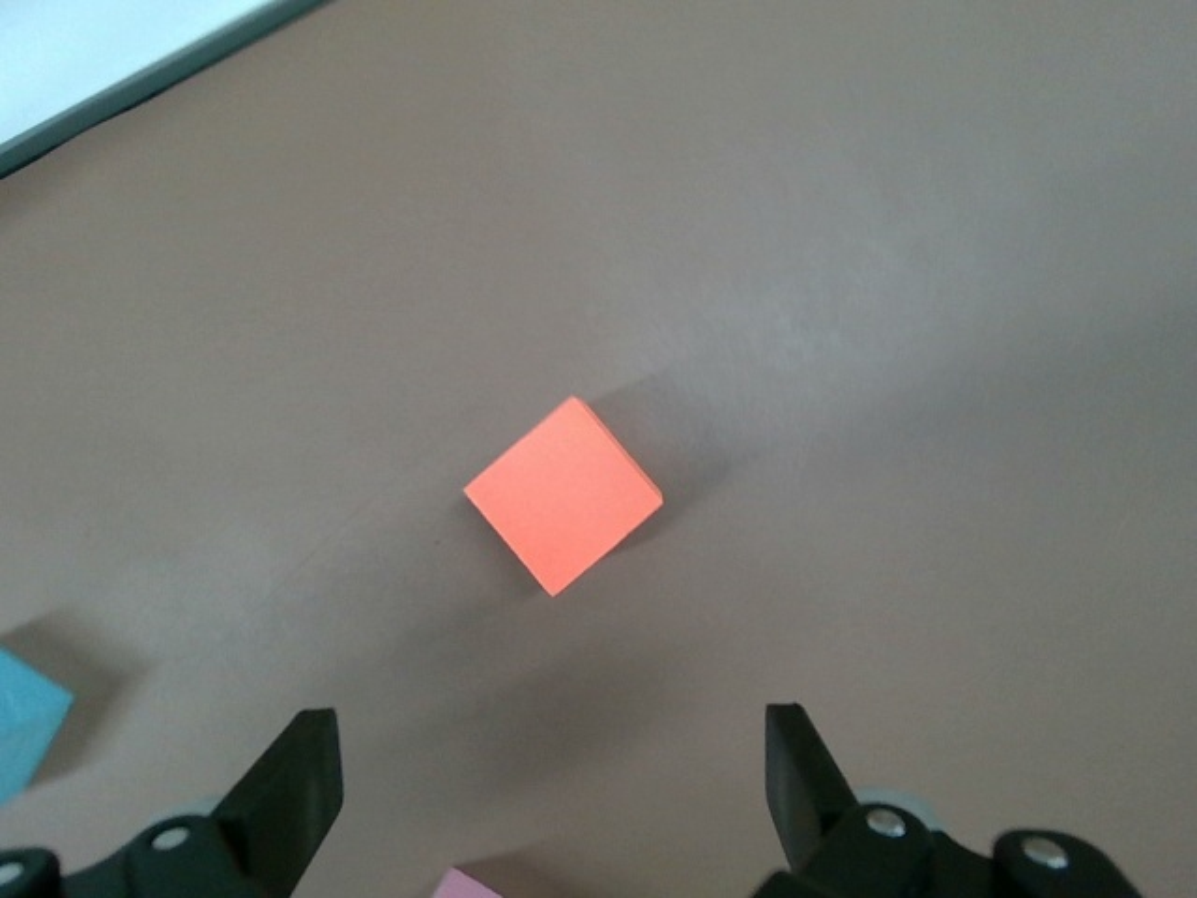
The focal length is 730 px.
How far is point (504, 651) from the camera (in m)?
0.364
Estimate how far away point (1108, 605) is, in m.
0.338
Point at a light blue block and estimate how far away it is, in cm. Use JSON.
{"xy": [34, 706], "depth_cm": 37.6}
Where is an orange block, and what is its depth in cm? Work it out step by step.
Location: (567, 491)
Opposite edges: (507, 544), (621, 447)
Size in the image = sqrt((621 - 507)^2 + (544 - 447)^2) = 150 px
Real size: about 6.3 cm
Depth = focal length * real size / size in the image = 730 * 6.3 / 150 = 30.7 cm
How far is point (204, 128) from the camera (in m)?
0.365
